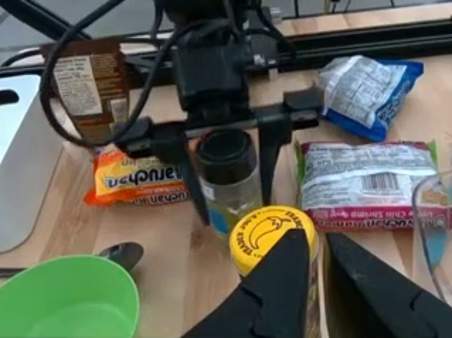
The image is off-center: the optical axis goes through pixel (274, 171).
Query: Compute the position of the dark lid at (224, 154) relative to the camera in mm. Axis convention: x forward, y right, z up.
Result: (331, -36, 12)
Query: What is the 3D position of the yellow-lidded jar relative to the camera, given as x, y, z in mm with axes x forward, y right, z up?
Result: (262, -8, -33)
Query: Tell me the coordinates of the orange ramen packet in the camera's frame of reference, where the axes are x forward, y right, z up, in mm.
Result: (436, -133, -9)
